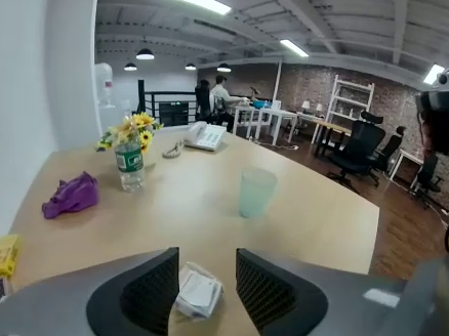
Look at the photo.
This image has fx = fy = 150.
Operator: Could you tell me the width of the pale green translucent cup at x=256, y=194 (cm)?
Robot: It's about 6.7 centimetres across.
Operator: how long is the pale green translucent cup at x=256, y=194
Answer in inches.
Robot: close to 4.2 inches
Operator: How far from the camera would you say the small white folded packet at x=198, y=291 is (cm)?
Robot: It's 17.2 centimetres away.
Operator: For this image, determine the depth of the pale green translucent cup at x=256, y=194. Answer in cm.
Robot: Close to 29.9 centimetres.
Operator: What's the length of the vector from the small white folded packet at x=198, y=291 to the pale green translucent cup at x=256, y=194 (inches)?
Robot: Around 8.0 inches.
